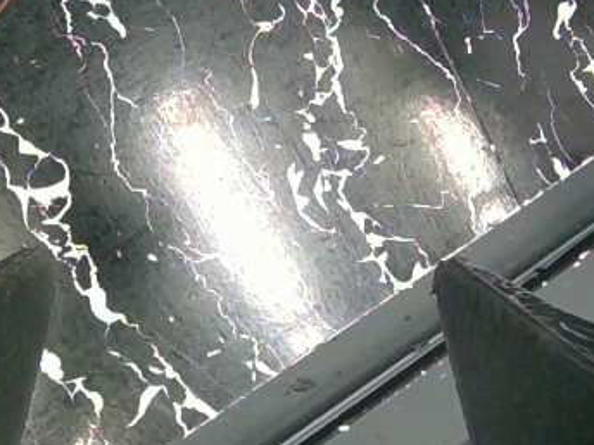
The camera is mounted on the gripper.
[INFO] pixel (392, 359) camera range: 35.8 cm.
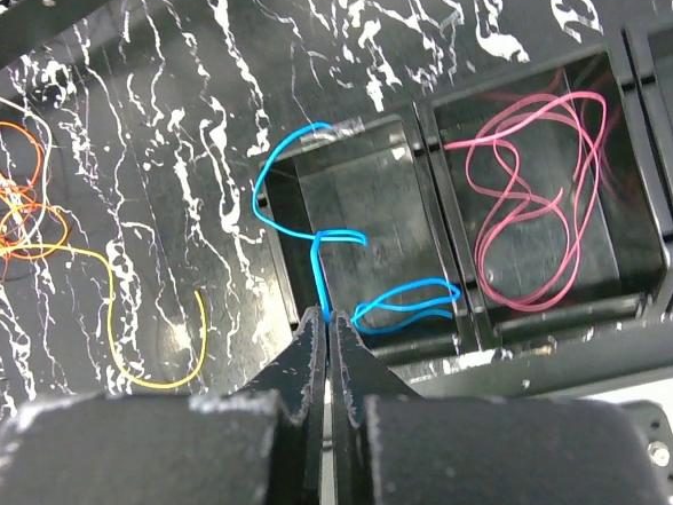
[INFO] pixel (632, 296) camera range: 29.3 cm.
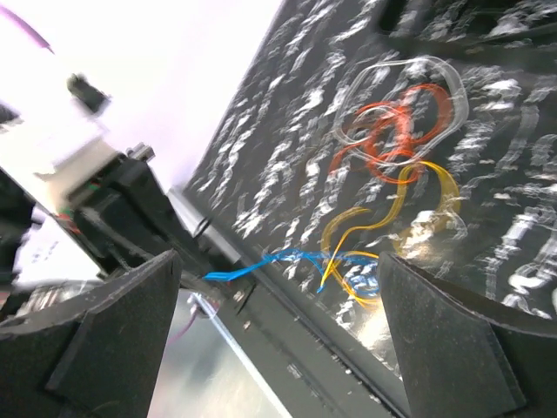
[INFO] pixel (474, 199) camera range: 42.3 cm.
